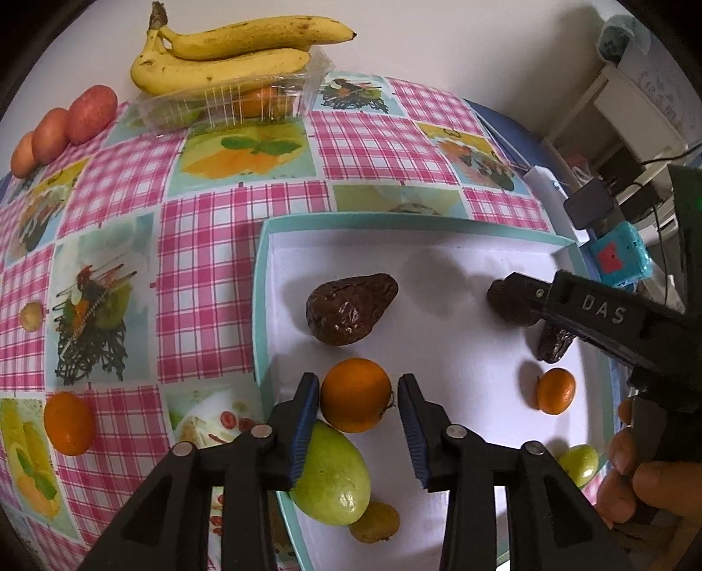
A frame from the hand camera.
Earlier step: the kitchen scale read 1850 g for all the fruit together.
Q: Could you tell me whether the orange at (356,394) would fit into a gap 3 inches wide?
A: yes
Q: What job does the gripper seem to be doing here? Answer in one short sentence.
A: It seems to be picking up or placing a round orange fruit in the tray.
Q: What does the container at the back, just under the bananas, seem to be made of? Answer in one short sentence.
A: It seems to be made of clear plastic.
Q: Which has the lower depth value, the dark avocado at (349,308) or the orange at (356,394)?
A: orange
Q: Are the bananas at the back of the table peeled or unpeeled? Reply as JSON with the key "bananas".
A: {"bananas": "unpeeled"}
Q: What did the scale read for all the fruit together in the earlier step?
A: 1850 g
